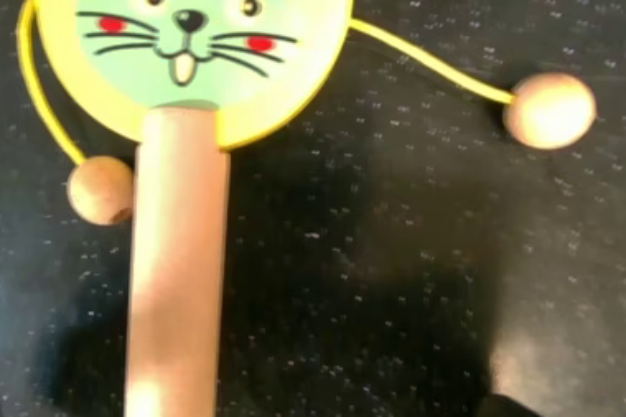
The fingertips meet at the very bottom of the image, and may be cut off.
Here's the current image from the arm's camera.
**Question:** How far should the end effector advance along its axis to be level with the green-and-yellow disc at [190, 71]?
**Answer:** about 1.3 cm

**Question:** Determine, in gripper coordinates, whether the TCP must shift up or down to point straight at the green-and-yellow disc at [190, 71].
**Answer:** up

